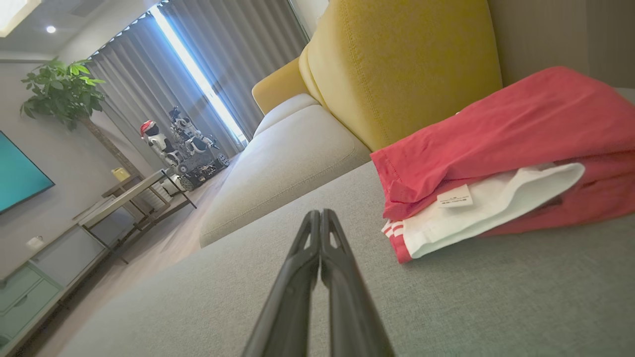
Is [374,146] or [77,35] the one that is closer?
[374,146]

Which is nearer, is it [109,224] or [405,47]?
[405,47]

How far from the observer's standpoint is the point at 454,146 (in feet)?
0.786

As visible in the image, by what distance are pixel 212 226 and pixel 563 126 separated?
28.42 inches

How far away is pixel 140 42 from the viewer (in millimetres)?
3003

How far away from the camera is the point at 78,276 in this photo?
1912mm

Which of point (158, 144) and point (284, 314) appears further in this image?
point (158, 144)

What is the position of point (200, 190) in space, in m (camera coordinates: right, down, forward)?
(-1.432, -0.097, 2.956)

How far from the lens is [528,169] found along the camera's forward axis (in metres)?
0.180

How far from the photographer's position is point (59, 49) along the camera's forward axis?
275.2 cm

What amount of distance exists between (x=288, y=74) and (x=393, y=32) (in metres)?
2.404

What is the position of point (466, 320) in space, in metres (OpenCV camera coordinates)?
(0.100, 0.083, 0.162)

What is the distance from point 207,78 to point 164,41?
62.9 cm

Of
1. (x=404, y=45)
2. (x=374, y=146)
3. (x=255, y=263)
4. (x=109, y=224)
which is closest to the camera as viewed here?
(x=255, y=263)

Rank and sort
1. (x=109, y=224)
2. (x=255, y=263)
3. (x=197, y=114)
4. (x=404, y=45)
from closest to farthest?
(x=255, y=263)
(x=404, y=45)
(x=109, y=224)
(x=197, y=114)

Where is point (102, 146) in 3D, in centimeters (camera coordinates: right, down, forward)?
(-256.9, -61.7, 283.6)

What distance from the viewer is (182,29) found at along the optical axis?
3.015 meters

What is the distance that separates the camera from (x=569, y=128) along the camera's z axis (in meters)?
0.175

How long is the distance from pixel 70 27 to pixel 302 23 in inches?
105.65

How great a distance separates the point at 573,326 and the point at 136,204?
3.358 m

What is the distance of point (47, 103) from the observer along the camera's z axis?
234.8cm

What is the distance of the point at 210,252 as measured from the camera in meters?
0.455

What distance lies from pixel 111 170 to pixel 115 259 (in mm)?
1102
